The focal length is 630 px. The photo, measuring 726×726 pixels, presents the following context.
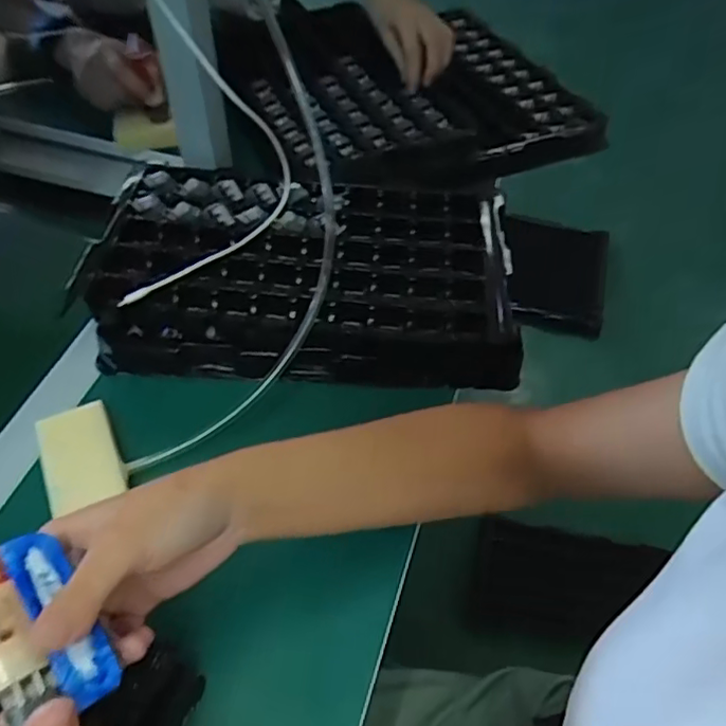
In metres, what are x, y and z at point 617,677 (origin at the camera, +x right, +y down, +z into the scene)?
(0.113, 0.140, 0.282)

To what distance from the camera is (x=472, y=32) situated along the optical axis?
0.899 m

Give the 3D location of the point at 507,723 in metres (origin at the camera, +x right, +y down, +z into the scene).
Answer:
(0.118, 0.293, 0.516)

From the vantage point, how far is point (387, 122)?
0.721 metres

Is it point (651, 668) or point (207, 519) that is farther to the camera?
point (207, 519)

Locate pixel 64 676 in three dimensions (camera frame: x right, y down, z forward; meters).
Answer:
(-0.125, 0.131, 0.265)

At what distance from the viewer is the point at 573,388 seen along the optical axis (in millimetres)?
1613

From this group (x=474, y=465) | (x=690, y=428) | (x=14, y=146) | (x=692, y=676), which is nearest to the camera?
(x=692, y=676)

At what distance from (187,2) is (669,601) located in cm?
57.2

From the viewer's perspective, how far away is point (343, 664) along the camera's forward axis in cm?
45.1

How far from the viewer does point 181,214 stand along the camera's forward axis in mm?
577

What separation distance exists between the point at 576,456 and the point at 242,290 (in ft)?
0.970

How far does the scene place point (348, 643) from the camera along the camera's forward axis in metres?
0.455

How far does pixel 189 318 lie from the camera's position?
0.525 m

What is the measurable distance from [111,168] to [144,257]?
25.2 centimetres

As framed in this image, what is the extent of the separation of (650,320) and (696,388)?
53.53 inches

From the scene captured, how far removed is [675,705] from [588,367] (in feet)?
4.664

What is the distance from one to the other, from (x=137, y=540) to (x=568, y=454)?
0.252m

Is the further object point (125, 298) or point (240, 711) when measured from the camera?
point (125, 298)

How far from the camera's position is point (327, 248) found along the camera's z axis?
57.9 cm

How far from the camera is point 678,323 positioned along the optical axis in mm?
1571

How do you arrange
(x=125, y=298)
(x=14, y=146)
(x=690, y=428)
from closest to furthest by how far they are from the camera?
(x=690, y=428) → (x=125, y=298) → (x=14, y=146)
